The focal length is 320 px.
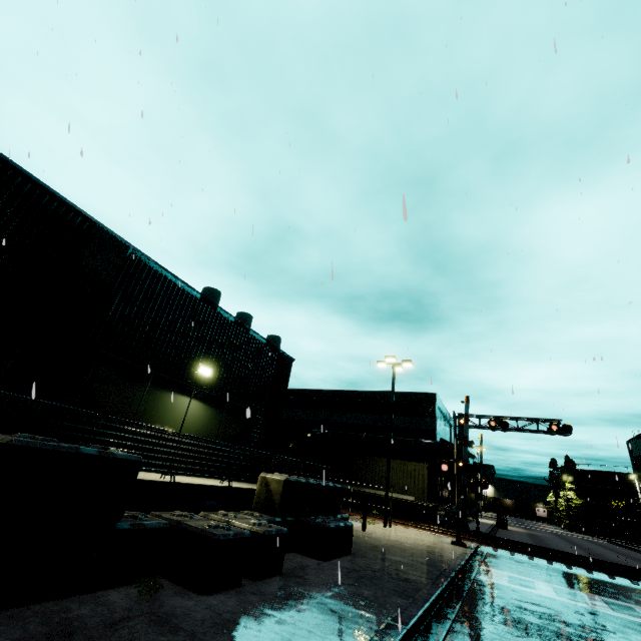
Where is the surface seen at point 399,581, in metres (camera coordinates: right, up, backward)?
(1.94, -6.44, -7.91)

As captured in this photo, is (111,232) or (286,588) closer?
(286,588)

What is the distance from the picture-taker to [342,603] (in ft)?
19.2

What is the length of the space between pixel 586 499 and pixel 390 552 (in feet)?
270

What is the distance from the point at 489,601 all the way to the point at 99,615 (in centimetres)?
935

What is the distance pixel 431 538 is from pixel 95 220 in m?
20.1

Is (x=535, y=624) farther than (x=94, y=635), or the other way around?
(x=535, y=624)

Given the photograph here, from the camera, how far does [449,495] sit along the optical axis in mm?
34844

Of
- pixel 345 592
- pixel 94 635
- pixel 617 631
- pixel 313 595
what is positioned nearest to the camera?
pixel 94 635

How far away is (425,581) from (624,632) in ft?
16.1

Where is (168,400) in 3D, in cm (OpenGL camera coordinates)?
(-431, -226, -911)

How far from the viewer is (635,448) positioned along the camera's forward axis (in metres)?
50.1

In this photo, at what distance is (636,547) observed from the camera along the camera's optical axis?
4503 cm

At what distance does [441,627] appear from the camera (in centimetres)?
609

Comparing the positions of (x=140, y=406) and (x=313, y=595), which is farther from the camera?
(x=140, y=406)

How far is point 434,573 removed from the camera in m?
9.35

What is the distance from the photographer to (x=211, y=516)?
24.0ft

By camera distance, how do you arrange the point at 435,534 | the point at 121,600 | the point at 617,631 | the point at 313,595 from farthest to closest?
the point at 435,534 → the point at 617,631 → the point at 313,595 → the point at 121,600

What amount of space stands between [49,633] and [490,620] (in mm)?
8328

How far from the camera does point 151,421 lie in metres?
8.62

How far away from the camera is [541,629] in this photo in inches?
281

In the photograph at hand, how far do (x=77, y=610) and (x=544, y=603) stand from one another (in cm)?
1179

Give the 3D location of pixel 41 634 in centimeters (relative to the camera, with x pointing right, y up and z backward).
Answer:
(-304, -343, -350)
